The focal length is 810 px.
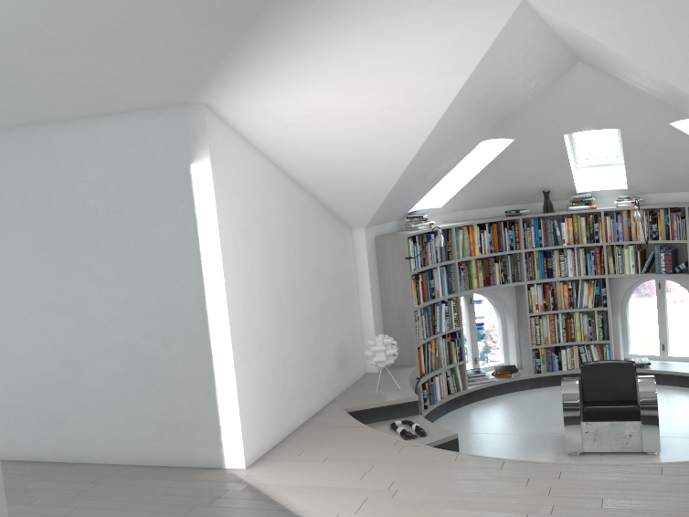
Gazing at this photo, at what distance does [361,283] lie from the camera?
8174 millimetres

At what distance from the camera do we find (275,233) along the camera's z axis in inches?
257

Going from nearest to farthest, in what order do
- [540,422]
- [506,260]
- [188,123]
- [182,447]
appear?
[188,123], [182,447], [540,422], [506,260]

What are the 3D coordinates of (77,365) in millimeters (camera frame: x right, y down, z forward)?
(-2042, 821, 6290)

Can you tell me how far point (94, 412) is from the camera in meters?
6.29

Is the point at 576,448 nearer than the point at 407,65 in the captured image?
No

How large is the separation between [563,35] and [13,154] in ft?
13.6

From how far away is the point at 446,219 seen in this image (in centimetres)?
934

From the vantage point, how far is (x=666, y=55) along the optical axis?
464 centimetres

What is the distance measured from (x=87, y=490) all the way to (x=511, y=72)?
4.23 m

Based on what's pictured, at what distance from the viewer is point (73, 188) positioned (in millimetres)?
6083

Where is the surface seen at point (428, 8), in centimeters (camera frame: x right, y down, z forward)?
(45, -135, 435)

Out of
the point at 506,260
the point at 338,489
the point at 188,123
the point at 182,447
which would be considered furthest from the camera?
the point at 506,260

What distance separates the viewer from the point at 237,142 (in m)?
6.00

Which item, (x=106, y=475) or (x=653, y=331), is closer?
(x=106, y=475)

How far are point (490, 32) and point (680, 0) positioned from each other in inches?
39.6

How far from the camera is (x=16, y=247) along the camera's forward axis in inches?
250

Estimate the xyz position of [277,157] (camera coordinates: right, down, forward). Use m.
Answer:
(-0.53, -0.80, 6.46)

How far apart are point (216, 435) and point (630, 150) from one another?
532 cm

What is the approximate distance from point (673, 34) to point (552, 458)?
13.7 feet

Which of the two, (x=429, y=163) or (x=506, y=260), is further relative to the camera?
(x=506, y=260)

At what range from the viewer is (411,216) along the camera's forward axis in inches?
343

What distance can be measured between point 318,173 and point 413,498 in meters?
2.85
